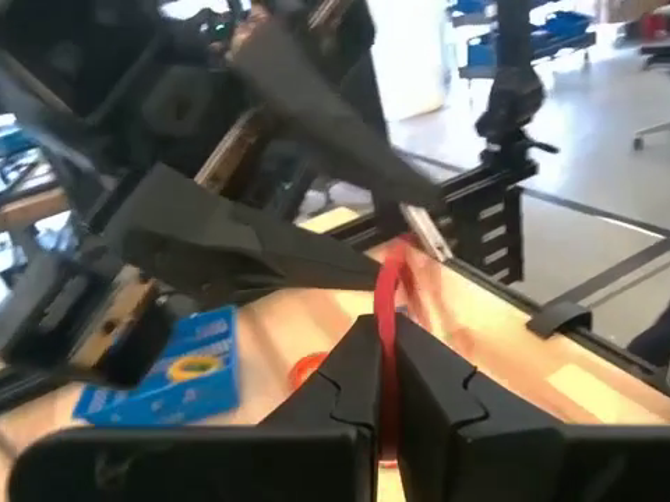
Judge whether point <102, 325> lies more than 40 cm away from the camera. No.
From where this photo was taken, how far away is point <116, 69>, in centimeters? ~14.7 cm.
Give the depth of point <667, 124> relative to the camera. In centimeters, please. ~276.0 cm.
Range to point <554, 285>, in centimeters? ~184.0 cm.
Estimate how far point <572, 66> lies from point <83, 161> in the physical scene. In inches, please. ~218.7 in.
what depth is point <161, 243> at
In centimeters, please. ~13.6 cm.
